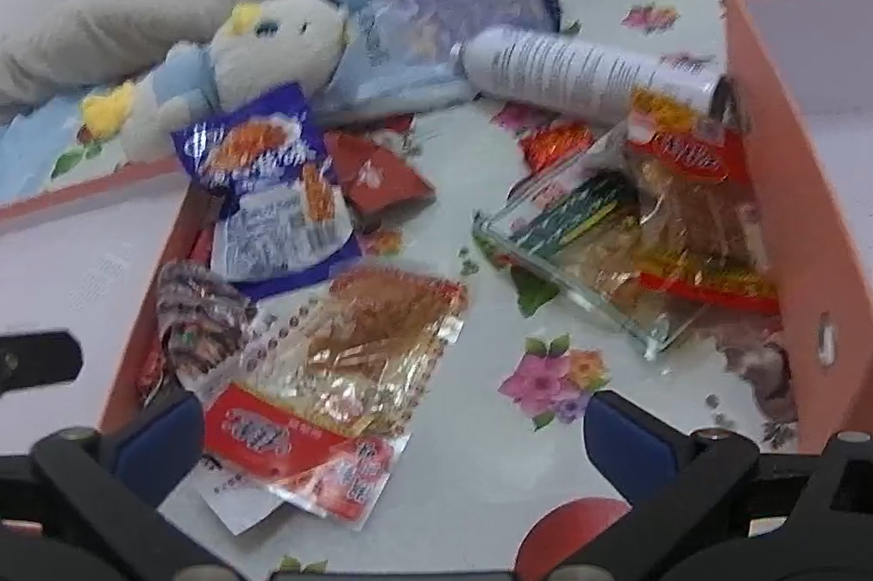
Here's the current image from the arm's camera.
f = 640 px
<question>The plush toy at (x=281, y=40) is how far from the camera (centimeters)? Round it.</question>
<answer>I'd say 51 cm.</answer>
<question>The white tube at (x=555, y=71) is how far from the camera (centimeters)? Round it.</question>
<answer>I'd say 45 cm.</answer>
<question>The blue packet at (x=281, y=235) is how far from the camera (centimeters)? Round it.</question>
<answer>I'd say 44 cm.</answer>
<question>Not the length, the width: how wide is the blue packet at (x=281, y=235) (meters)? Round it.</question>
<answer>0.09 m, roughly.</answer>
